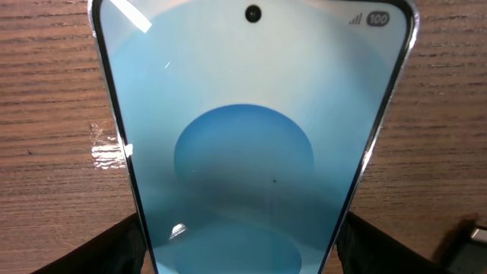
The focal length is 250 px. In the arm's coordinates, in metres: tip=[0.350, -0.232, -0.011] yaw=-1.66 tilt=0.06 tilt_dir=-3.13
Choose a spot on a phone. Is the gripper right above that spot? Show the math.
Phone: at (243, 136)
Where the gripper would land: (241, 225)
Error right in the image ≈ 0.000 m
Error up in the image ≈ 0.042 m
Image right, in the arm's axes = (cos(yaw), sin(yaw)) = (cos(-1.66), sin(-1.66)) = (-0.089, -0.996)
Image up, in the arm's axes = (-sin(yaw), cos(yaw)) = (0.996, -0.089)
Move = error right × image right + error up × image up = 0.000 × (-0.089, -0.996) + 0.042 × (0.996, -0.089) = (0.042, -0.004) m
Goal = tip + move = (0.350, -0.232) + (0.042, -0.004) = (0.392, -0.236) m
Distance to move = √(0.042² + (-0.004)²) = 0.042 m
Lined up (within 0.02 m)? 0.042 ≥ 0.02, so no
